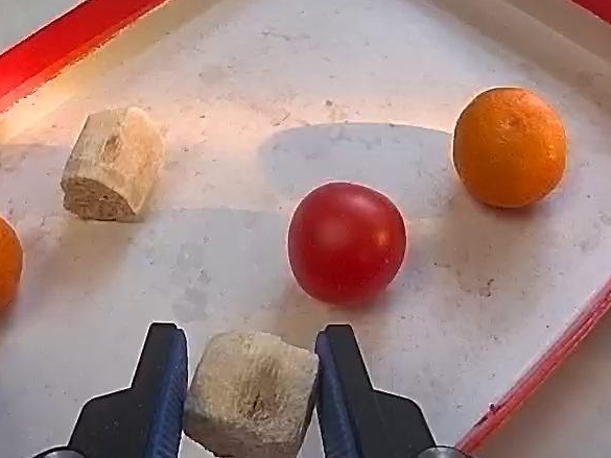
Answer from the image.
[request] Quick one: the beige chunk near 115,165 narrower than 16 mm?
[reply] No
[request] Which way across the photo must the beige chunk near 115,165 be dragged so that it reaches the red tomato near 347,243? Answer right or left.
[reply] Right
[request] On the screen, to get to the beige chunk near 115,165, which vertical direction does the red tomato near 347,243 need to take?
[reply] Up
